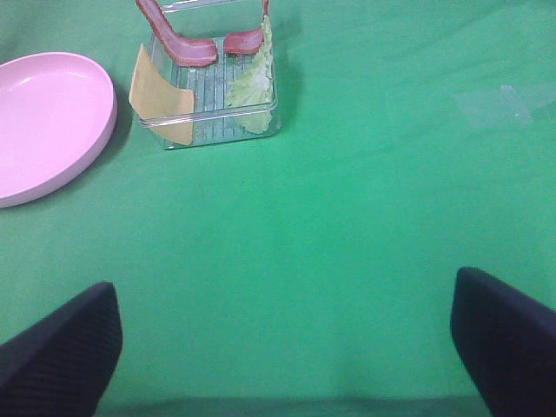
Report fingertip-to-green cloth seen at <282, 265> range. Approx. 238mm.
